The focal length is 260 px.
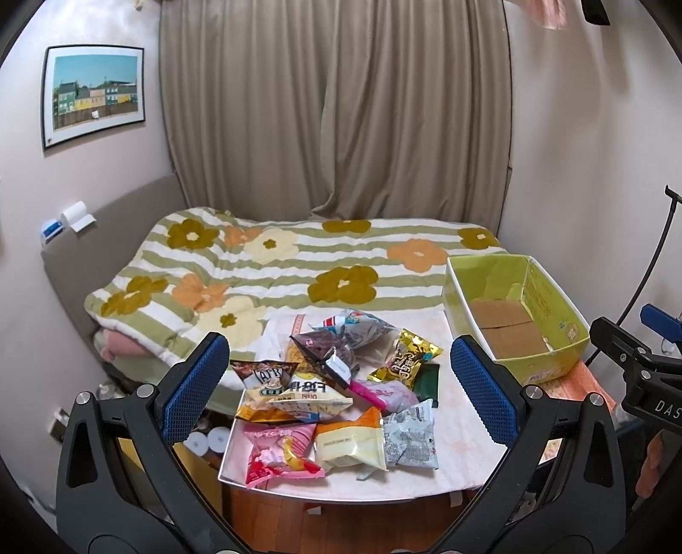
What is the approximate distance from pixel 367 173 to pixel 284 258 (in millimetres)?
713

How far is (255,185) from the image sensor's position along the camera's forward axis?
1610mm

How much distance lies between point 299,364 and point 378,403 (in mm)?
177

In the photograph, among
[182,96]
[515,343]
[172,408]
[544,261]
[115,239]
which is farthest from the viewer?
[182,96]

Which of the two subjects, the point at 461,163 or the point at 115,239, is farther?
the point at 461,163

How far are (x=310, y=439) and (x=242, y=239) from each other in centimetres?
123.0

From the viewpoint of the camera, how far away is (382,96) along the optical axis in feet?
4.152

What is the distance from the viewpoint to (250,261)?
1.201m

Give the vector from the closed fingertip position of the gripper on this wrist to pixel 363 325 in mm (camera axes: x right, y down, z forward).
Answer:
(41, 77, 319)

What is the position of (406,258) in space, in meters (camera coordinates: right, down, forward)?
(0.306, -0.015, 1.197)

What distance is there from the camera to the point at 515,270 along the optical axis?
1.892 feet

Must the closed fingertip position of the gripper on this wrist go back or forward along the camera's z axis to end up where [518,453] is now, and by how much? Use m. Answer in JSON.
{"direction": "back", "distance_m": 0.087}

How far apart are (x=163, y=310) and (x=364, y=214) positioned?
130.0 cm

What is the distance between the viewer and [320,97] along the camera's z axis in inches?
51.50

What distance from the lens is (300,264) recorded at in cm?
118.2

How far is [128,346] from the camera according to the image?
651mm

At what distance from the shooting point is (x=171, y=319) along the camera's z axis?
2.480ft

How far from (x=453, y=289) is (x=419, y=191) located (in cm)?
117.1

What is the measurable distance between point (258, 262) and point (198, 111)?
44.99 inches

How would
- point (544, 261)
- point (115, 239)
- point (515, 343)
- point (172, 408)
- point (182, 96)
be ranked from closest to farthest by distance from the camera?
point (172, 408)
point (515, 343)
point (115, 239)
point (544, 261)
point (182, 96)

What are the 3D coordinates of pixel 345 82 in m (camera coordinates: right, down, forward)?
(0.025, -1.004, 1.224)

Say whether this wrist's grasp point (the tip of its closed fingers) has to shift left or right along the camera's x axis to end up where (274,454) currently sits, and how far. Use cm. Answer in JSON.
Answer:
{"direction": "left", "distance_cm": 9.0}

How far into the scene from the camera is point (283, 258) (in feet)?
4.008

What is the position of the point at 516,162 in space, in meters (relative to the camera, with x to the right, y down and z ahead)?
(1.076, -0.608, 1.254)

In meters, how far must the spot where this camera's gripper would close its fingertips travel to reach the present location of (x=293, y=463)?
0.277

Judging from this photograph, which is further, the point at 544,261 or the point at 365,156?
the point at 365,156
